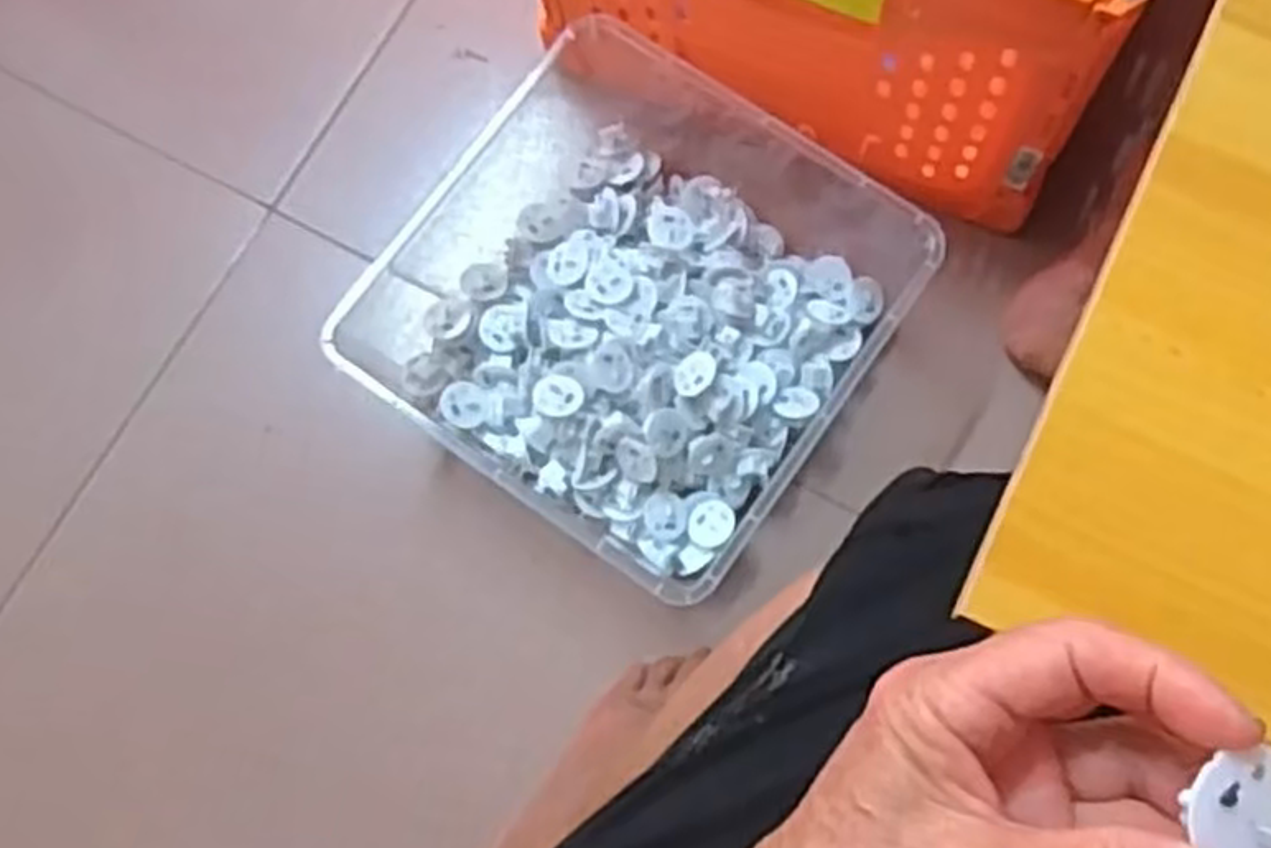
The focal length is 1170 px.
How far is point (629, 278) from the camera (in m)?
0.757
